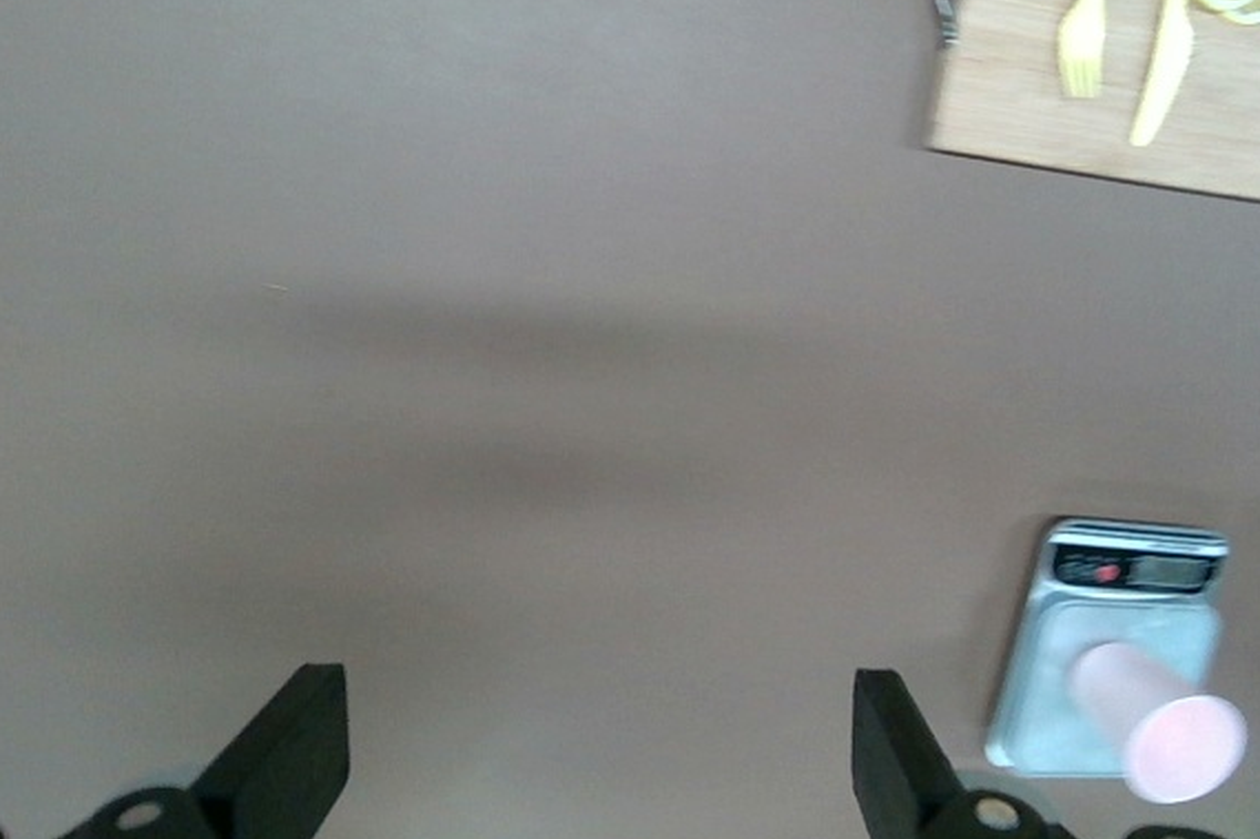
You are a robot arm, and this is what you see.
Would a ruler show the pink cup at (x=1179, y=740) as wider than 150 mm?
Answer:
nope
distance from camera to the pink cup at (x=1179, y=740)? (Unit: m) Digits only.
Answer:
0.545
